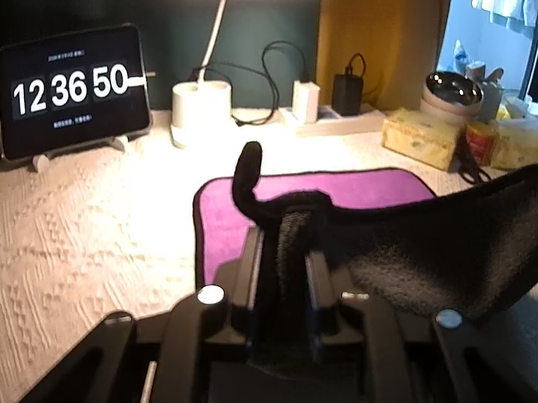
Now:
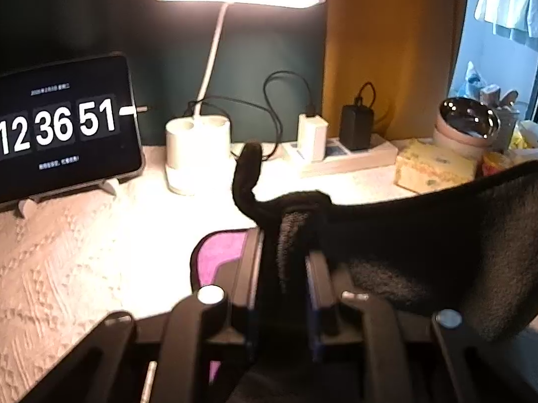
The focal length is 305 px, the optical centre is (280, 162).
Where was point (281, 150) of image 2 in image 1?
[277, 115]
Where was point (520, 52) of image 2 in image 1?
[514, 39]
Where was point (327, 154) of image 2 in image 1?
[319, 117]
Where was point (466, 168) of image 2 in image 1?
[449, 132]
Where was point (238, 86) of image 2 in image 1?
[239, 54]
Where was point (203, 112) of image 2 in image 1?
[206, 77]
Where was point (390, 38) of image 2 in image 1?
[379, 15]
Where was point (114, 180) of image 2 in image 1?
[124, 137]
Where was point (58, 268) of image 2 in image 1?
[71, 210]
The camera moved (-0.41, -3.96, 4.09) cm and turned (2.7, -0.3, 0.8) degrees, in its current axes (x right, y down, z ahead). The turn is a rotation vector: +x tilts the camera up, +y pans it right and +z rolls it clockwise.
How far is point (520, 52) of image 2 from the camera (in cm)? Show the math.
Same point in image 1: (514, 39)
Lens distortion: too large to triangulate
Depth ~ 148.7 cm
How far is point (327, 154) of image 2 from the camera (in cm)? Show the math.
Same point in image 1: (319, 117)
Lens distortion: small
Corrected for the turn = (319, 117) rotated by (-2.7, 0.3, -0.8) degrees = (320, 131)
Parallax in y = 131 - 154 = -23 px
Pixels from centre = 131 - 162 = -31 px
Depth = (focal length * move down - pixels from centre * move ahead) / parallax = (305 * (-3.96) - (-31) * 4.09) / (-23) = (-1207.8 - (-126.79)) / (-23) = -1081.01 / (-23) = 47.0 cm
